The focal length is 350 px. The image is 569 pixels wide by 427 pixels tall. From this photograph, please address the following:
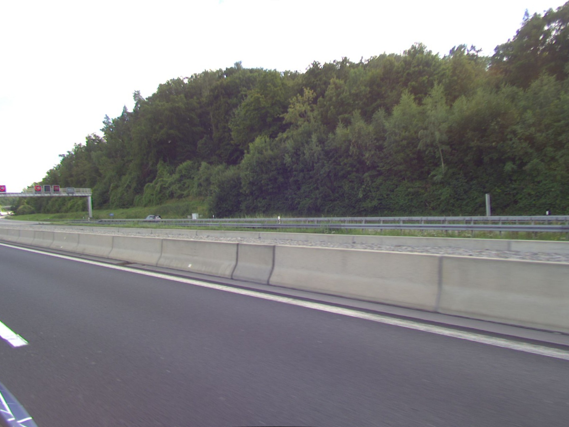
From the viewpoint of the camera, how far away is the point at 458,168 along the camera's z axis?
37.8 m

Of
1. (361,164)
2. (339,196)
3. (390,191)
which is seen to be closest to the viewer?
(390,191)

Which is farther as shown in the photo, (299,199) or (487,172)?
(299,199)

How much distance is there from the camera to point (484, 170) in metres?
34.4

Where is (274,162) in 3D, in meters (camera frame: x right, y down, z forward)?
(-1.39, -7.07, 50.47)

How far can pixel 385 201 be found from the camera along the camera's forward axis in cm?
4115

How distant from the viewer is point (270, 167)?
50460 mm

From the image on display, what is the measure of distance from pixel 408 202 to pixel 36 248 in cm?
3438

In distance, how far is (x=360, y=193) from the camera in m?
41.5

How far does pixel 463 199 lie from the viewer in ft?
119

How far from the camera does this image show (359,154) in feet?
138

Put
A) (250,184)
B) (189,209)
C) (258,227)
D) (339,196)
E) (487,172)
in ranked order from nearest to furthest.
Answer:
(258,227)
(487,172)
(339,196)
(250,184)
(189,209)

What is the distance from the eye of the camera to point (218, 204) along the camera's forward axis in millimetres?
59938

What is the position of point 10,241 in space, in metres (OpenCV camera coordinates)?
(-18.19, 1.78, 23.23)

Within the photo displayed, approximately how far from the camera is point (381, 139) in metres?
43.5

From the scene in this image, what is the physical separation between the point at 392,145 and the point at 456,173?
7329 mm

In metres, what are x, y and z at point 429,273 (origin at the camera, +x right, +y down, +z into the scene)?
(2.29, 0.92, 5.65)

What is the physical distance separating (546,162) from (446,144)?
875 centimetres

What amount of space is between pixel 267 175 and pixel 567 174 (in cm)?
3462

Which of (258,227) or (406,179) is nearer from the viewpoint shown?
(258,227)

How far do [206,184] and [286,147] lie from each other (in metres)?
30.5

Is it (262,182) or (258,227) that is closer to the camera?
(258,227)

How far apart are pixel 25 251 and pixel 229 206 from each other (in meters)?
42.8
